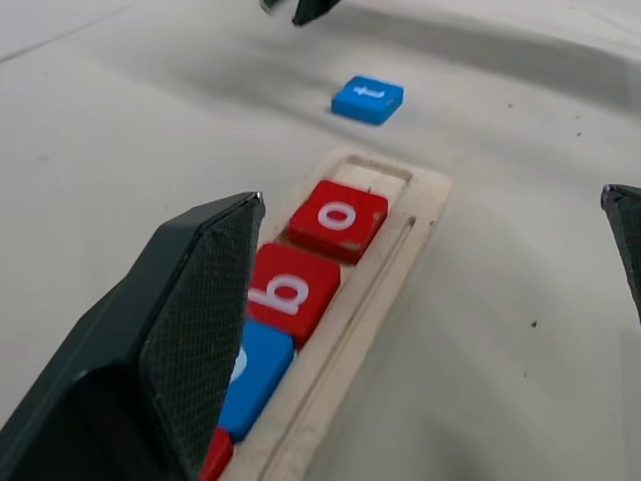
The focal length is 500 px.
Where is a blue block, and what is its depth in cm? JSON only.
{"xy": [263, 358], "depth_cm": 14.3}
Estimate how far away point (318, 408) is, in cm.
14.3
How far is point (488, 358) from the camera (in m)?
0.16
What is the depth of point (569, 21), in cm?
39.8
